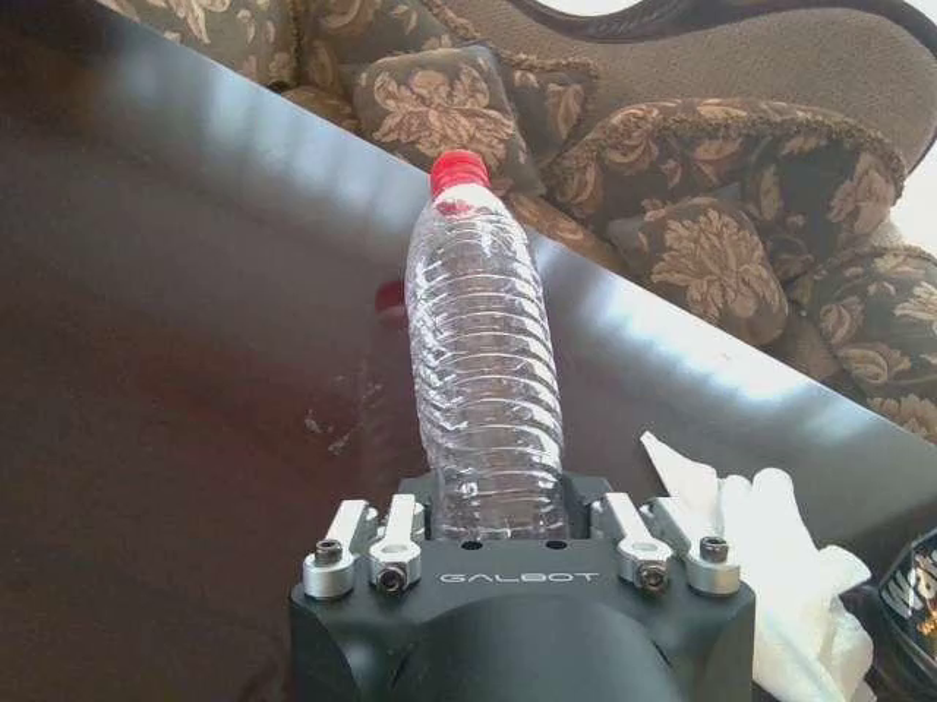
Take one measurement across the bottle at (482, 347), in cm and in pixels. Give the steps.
Physical size ≈ 6.1 cm
Opposite edges: (411, 356), (550, 339)
Size in the image = sqrt((550 - 411)^2 + (356 - 339)^2) = 140 px
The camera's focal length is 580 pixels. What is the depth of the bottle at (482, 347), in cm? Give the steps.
Distance from the camera = focal length * physical size / size in the image = 580 * 6.1 / 140 = 25.3 cm
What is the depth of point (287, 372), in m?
0.246
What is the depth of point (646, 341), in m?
0.387
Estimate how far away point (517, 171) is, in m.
1.194
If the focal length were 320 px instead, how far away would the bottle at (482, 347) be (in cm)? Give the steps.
Distance from the camera = focal length * physical size / size in the image = 320 * 6.1 / 140 = 13.9 cm
